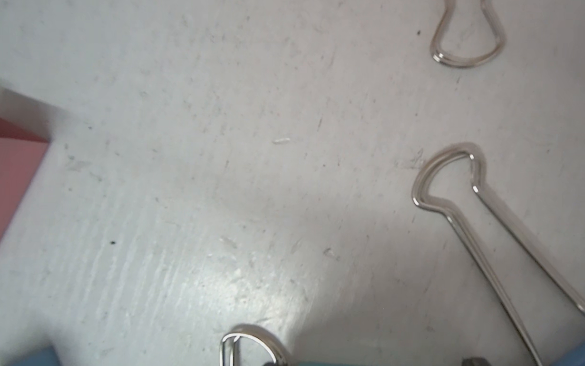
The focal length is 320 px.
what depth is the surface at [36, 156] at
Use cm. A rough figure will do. 11 centimeters.
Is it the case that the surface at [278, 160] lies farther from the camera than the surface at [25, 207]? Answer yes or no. No.
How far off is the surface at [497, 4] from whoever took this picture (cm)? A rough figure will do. The camera is 8 centimeters from the surface at [497, 4].
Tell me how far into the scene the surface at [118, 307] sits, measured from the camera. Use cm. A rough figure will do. The depth is 11 centimeters.
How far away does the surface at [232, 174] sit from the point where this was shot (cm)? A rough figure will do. 10 centimeters or so.
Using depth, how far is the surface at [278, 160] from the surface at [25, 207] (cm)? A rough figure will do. They're about 8 centimeters apart.
